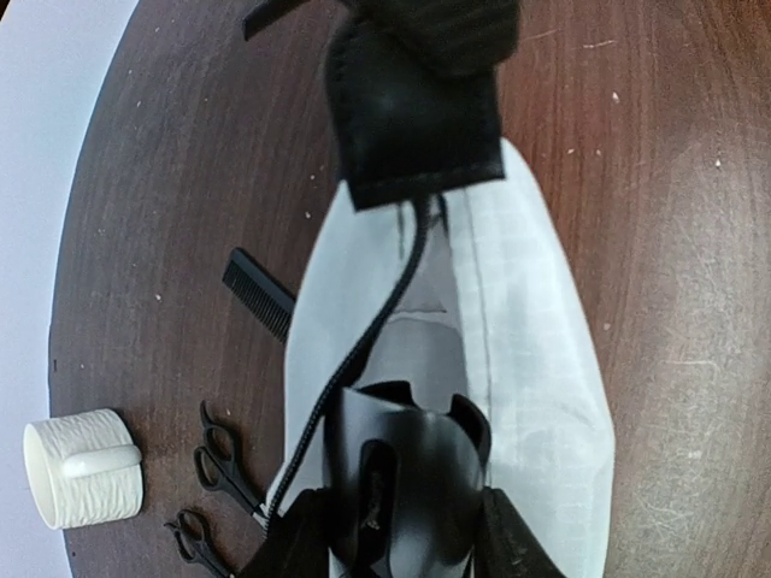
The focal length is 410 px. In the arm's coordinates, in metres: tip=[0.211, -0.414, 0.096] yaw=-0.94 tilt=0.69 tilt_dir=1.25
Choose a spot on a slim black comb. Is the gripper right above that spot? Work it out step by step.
Slim black comb: pixel (255, 288)
Where the gripper would land: (400, 511)
Error right in the image ≈ -0.129 m
Error up in the image ≈ 0.076 m
Image right, in the arm's axes = (cos(yaw), sin(yaw)) = (cos(-0.94), sin(-0.94)) = (0.590, -0.808)
Image up, in the arm's axes = (-sin(yaw), cos(yaw)) = (0.808, 0.590)
Move = error right * image right + error up * image up = -0.129 * (0.590, -0.808) + 0.076 * (0.808, 0.590) = (-0.015, 0.149) m
Goal = tip + move = (0.211, -0.414) + (-0.015, 0.149) = (0.196, -0.265) m
Distance to move = sqrt((-0.015)^2 + 0.149^2) = 0.150 m
Lined up (within 0.02 m)? 0.150 >= 0.02, so no
